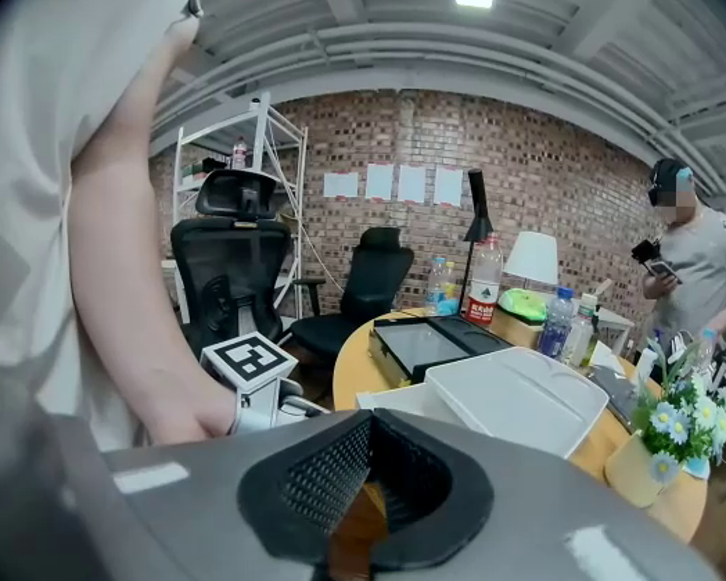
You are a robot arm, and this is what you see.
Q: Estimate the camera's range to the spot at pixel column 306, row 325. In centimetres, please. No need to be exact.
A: That's 130 centimetres.
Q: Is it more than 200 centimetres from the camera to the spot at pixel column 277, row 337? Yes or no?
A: No
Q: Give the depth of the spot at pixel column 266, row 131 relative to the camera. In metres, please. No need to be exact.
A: Close to 1.20 metres.
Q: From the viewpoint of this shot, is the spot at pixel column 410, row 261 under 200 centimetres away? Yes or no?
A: Yes
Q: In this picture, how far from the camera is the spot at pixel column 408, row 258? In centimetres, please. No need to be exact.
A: About 130 centimetres from the camera.
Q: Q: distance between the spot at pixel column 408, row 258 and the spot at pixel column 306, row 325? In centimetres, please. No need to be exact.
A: Roughly 77 centimetres.
